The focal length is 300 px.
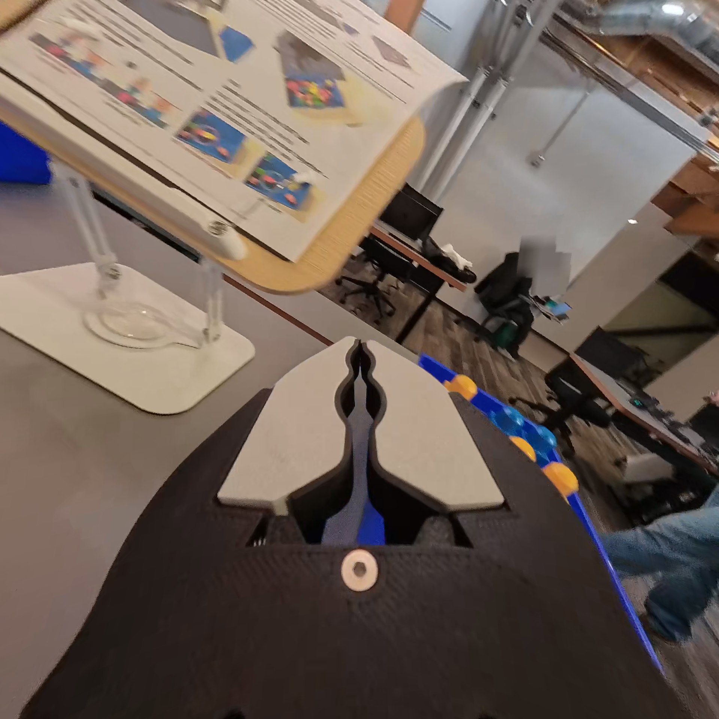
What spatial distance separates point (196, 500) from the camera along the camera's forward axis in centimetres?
6.4

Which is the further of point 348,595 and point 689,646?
point 689,646

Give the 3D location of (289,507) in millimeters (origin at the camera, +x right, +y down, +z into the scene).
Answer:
(-15, 32, 65)

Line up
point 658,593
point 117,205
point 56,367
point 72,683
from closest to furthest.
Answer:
point 72,683
point 56,367
point 117,205
point 658,593

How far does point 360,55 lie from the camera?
0.292m

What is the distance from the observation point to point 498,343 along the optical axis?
171.87 inches

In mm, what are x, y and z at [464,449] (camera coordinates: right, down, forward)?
(27, 23, 77)

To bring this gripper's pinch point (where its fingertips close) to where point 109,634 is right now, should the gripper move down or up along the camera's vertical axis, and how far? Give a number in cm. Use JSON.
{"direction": "down", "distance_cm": 5.0}

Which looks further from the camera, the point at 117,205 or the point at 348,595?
the point at 117,205

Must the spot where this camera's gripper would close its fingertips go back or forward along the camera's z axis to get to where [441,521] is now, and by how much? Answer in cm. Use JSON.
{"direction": "back", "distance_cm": 8.4}

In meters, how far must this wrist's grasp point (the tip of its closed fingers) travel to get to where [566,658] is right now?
0.118

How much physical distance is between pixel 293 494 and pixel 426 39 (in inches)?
172.94

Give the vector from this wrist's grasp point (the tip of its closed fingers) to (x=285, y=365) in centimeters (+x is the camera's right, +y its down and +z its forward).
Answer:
(-10.3, 1.6, 27.5)

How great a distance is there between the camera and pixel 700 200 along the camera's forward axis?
4701 millimetres

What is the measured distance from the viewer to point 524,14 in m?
2.509

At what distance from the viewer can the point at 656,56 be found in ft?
8.586

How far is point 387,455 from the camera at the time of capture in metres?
0.075

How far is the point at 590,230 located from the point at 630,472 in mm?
2947

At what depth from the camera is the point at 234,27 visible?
10.52 inches

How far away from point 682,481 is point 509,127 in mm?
3958

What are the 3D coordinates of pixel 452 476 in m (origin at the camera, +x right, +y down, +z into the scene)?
(0.022, 0.027, 0.070)

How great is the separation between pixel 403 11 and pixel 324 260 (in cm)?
283.5

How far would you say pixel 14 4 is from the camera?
24.0 cm

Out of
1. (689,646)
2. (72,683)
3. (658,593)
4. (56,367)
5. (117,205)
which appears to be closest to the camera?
(72,683)

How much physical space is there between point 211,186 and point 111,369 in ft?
0.628

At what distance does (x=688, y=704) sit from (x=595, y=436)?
2727 millimetres

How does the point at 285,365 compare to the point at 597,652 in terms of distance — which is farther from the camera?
the point at 285,365
